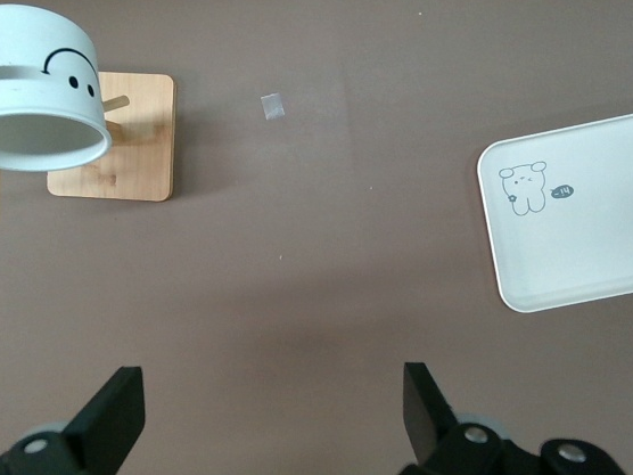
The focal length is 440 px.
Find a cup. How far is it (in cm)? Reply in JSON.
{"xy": [27, 89], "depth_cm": 27.4}
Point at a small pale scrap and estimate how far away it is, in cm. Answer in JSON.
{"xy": [272, 106], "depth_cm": 55.8}
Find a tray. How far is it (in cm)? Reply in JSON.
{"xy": [585, 226], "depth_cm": 54.9}
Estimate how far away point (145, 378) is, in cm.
58.0
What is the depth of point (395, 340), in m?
0.565
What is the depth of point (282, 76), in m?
0.556
